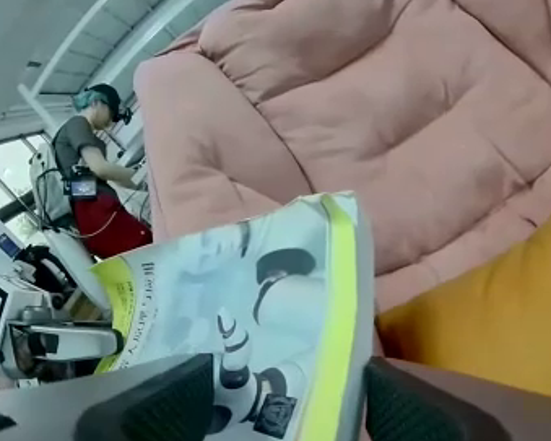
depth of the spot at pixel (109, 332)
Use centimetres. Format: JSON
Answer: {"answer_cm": 19.5}
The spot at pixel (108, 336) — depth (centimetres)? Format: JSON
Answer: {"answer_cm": 19.3}
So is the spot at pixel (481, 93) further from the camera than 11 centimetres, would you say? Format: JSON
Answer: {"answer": true}
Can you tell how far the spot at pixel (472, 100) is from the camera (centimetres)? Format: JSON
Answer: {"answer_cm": 24.8}
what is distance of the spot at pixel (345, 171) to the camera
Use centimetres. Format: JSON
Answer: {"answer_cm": 30.3}
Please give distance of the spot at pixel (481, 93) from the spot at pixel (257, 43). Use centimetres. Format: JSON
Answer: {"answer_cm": 31.6}
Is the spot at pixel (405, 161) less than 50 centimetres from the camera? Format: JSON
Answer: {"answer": true}
